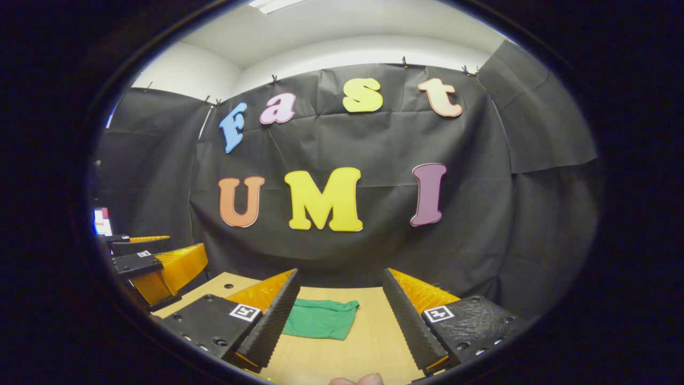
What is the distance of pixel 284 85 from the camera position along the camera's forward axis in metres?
0.849

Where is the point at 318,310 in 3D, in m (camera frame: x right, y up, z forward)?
(-0.105, -0.532, 0.558)

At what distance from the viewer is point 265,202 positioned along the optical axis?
820 millimetres

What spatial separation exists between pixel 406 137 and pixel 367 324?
925mm

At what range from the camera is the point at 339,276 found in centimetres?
78.7

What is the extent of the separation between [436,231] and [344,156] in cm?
58.9

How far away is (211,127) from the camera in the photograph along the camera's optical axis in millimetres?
925

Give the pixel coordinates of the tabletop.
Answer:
[368, 343]

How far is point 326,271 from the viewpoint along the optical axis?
78.9 cm

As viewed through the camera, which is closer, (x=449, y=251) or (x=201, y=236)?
(x=449, y=251)

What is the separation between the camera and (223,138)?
88.8 centimetres

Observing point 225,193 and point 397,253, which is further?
point 225,193

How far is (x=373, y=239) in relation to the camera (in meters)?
0.751

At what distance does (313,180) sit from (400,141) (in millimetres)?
459

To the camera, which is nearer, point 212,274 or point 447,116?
point 447,116

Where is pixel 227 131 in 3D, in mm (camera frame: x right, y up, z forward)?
(-806, 515, 902)

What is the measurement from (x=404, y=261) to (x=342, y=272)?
1.031ft

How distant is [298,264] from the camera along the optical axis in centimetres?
79.5
